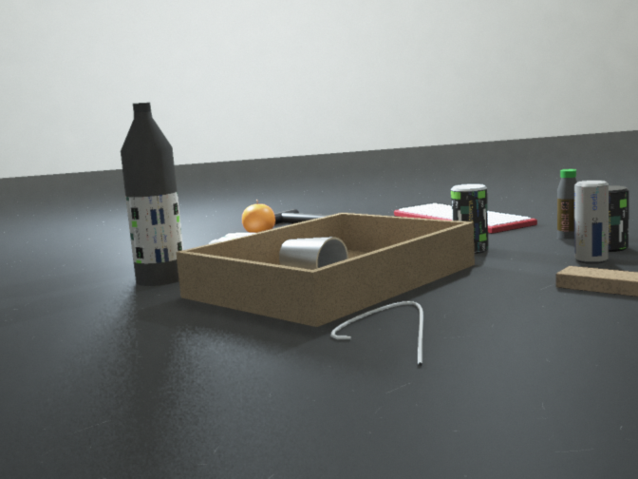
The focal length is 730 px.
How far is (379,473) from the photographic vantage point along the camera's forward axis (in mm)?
584

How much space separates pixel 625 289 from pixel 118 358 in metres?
0.690

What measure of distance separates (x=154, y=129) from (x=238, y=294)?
0.355 meters

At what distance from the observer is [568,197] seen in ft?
4.588

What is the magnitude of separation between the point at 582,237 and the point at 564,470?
0.709 metres

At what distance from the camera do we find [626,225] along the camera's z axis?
1.277m

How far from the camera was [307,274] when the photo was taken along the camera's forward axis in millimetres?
969

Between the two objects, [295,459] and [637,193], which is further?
[637,193]

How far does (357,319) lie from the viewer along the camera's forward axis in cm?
99.0

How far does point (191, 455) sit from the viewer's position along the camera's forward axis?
0.639 m

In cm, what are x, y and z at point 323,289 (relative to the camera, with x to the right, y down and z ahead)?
(0.6, 6.7, 97.8)

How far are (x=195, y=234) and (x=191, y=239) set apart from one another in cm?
7.4

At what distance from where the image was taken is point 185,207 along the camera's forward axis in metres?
2.251

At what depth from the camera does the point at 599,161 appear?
2778 millimetres

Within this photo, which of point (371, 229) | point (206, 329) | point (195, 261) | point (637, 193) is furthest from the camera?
point (637, 193)

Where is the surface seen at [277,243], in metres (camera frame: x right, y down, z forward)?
(-0.074, 0.008, 1.312)

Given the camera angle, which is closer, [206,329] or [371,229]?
[206,329]
